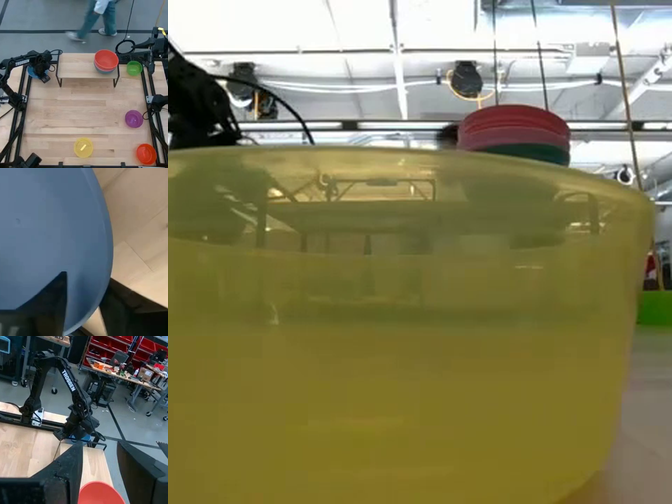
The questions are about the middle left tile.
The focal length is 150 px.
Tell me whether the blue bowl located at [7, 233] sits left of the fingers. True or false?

true

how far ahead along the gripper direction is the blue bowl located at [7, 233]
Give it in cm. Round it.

6 centimeters.

